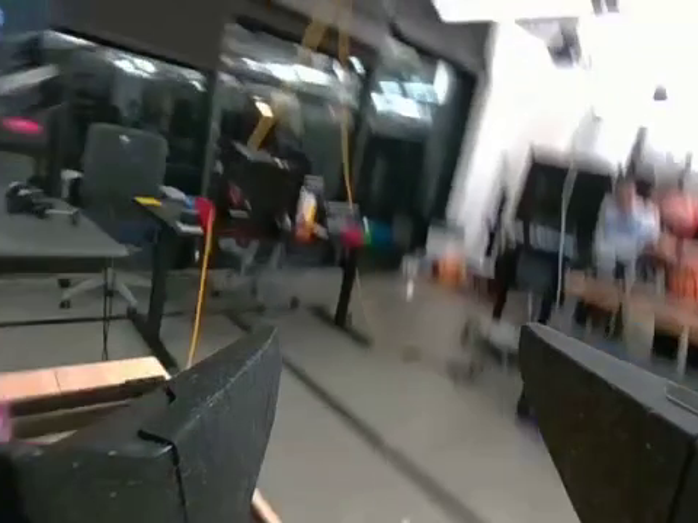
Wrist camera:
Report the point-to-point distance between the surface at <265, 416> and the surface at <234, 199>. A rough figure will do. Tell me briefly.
I'd say 2.3 metres.
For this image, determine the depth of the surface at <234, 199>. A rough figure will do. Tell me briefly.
Somewhere near 2.4 metres.
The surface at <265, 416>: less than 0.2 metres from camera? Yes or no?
yes
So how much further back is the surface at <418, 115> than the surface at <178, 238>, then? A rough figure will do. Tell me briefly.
2.3 metres behind.
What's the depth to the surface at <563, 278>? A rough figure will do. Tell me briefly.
Close to 3.4 metres.
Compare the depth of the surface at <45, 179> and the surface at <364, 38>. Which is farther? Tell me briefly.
Looks like the surface at <364, 38>.
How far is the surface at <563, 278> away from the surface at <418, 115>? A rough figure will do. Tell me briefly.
2.2 metres or so.
